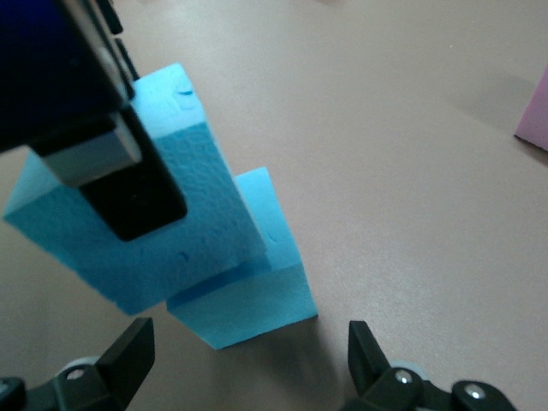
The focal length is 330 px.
Input: depth of the spot at <330, 178>
[A] 0.237 meters
[B] 1.108 meters
[C] 0.513 meters
Output: [A] 0.237 meters
Input: If I'm looking through this camera, how far away is the spot at <446, 154>?
[A] 0.451 meters
[B] 0.229 meters
[C] 0.885 meters
[D] 0.117 meters
Output: [B] 0.229 meters
Input: The spot at <413, 20> nearer to the lens than the spot at <362, 331>?
[A] Yes
[B] No
Output: [B] No
Input: I'd like the distance from the camera to the spot at <247, 326>.
[A] 0.294 meters
[B] 0.093 meters
[C] 0.524 meters
[D] 0.165 meters
Output: [D] 0.165 meters
